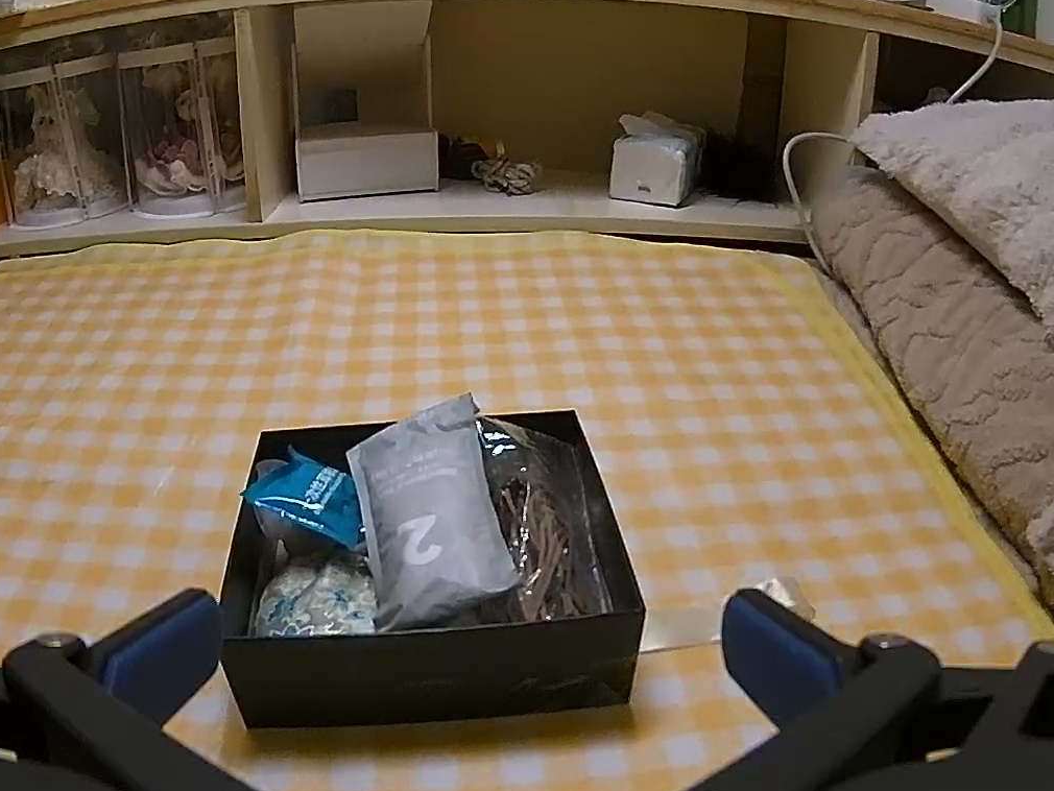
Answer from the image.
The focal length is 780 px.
Let's figure out how wide the plastic bag @ (429, 514) is.
(a) 3.1 cm (b) 10.3 cm (c) 6.9 cm (d) 4.6 cm
(c)
If I drew a straight line from the black box @ (540, 665) to the plastic bag @ (429, 514), how long would it be?
(a) 4.5 cm (b) 9.1 cm (c) 2.2 cm
(b)
How far is the plastic bag @ (429, 514) from me, looking through this camera?
(a) 22.8 cm (b) 13.7 cm (c) 37.9 cm (d) 63.0 cm
(c)
